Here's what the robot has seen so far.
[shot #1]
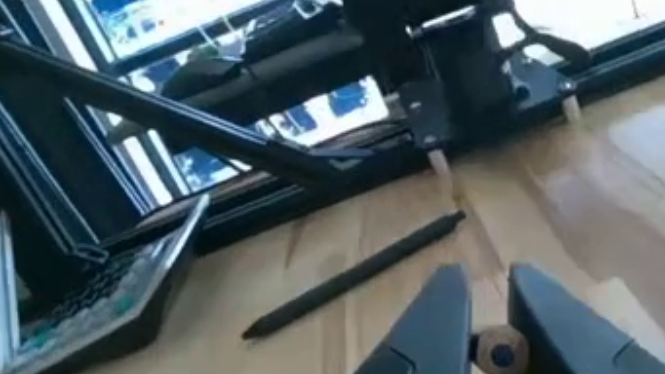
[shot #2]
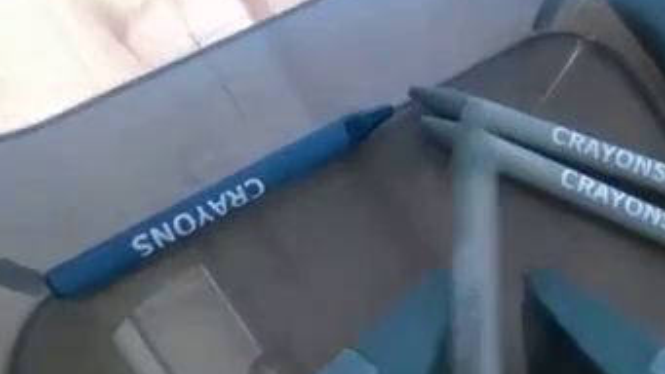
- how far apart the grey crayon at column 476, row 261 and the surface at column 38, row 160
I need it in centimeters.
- approximately 10.5 centimeters
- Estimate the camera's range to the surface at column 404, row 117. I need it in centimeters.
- approximately 16.3 centimeters
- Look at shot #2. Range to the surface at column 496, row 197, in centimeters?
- approximately 15.7 centimeters
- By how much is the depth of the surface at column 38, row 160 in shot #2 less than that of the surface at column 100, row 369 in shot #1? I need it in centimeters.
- 24.3 centimeters
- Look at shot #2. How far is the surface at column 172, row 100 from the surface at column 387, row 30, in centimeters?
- approximately 5.8 centimeters
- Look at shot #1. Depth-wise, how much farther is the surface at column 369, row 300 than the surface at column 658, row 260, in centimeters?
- approximately 7.6 centimeters
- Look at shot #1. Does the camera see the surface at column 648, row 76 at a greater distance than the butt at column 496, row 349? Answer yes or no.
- yes
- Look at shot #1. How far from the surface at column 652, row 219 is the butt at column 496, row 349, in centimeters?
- approximately 23.8 centimeters
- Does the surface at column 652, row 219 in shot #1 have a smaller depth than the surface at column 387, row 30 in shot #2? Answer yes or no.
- no
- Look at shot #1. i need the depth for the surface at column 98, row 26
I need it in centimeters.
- approximately 326.8 centimeters
